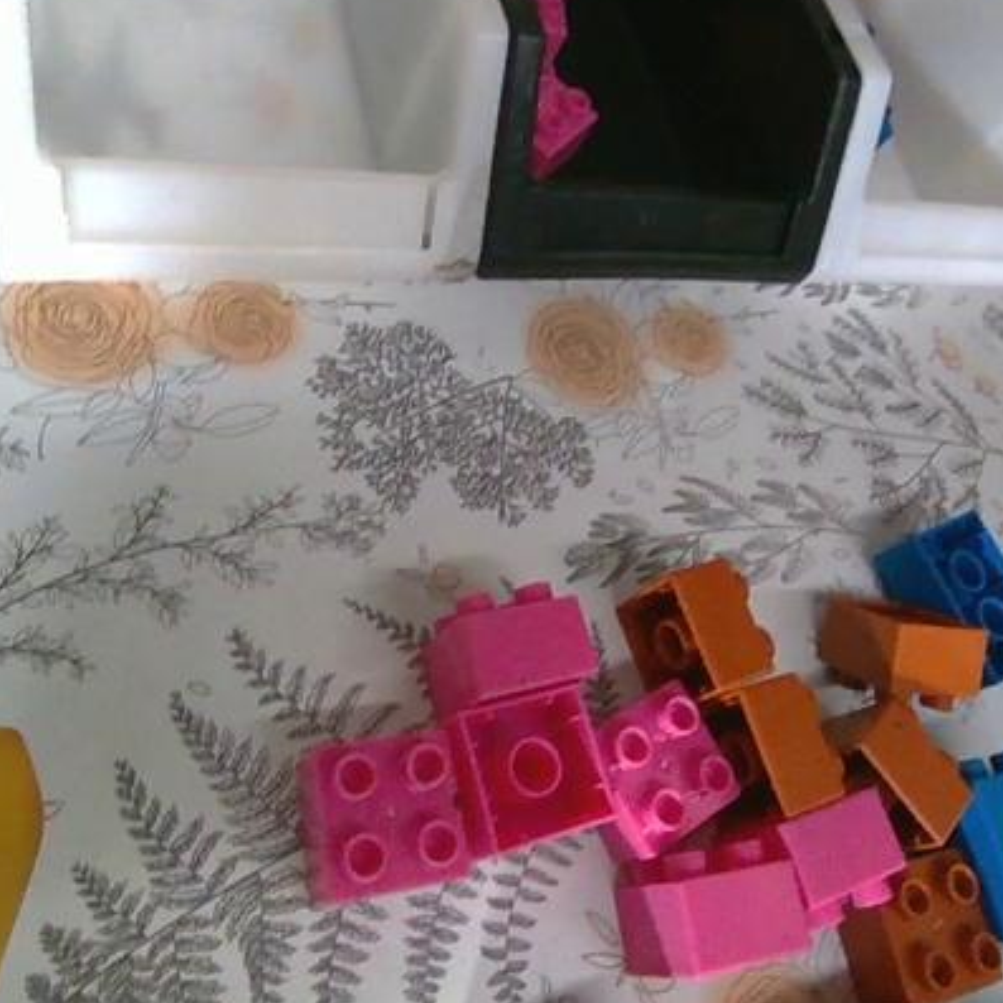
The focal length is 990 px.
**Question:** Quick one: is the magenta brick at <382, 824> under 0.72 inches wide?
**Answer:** no

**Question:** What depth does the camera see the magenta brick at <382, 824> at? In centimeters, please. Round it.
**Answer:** 21 centimeters

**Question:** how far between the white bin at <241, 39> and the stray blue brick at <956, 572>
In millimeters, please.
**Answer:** 285 millimeters

